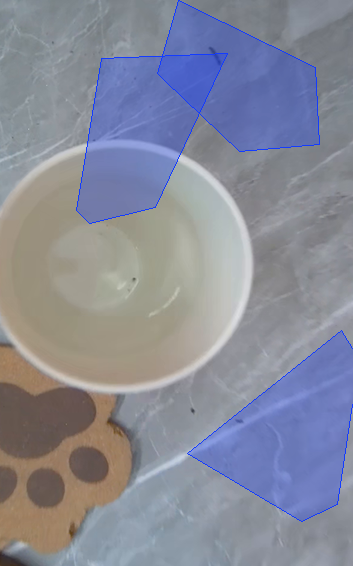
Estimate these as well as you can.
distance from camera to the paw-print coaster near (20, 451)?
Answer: Approx. 22.5 cm.
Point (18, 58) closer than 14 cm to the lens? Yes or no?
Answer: No.
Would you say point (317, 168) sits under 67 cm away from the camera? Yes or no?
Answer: Yes.
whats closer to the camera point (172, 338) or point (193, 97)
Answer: Point (172, 338).
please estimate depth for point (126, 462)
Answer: Approx. 24.3 cm.
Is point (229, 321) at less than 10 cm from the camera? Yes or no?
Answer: No.
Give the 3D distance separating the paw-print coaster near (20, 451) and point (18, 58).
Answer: Approx. 22.5 cm.
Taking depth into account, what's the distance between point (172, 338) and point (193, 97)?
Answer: Approx. 16.9 cm.
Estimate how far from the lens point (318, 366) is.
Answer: Approx. 28.6 cm.
